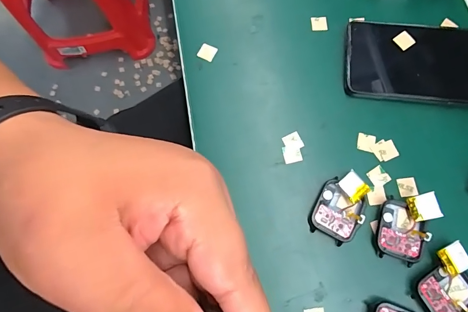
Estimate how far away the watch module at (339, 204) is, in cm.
27.8
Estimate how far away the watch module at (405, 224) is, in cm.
27.2
